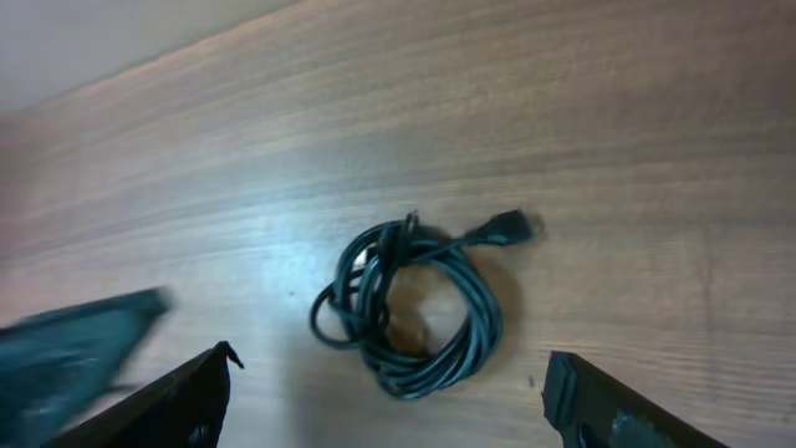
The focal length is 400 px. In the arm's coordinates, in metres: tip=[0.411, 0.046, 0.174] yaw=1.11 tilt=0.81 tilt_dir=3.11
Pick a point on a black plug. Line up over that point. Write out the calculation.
Black plug: at (506, 230)
Spot straight below the gripper: (508, 355)
Gap right in the picture ≈ 0.005 m
Gap up in the picture ≈ 0.080 m
Picture right, in the arm's axes = (cos(yaw), sin(yaw)) = (cos(1.11), sin(1.11)) = (0.445, 0.896)
Picture up, in the arm's axes = (-sin(yaw), cos(yaw)) = (-0.896, 0.445)
Move = gap right × picture right + gap up × picture up = 0.005 × (0.445, 0.896) + 0.080 × (-0.896, 0.445) = (-0.069, 0.040) m
Goal = tip + move = (0.411, 0.046) + (-0.069, 0.040) = (0.342, 0.086) m
Distance to move = √((-0.069)² + 0.040²) = 0.080 m
Already lined up (within 0.02 m)? 0.080 ≥ 0.02, so no
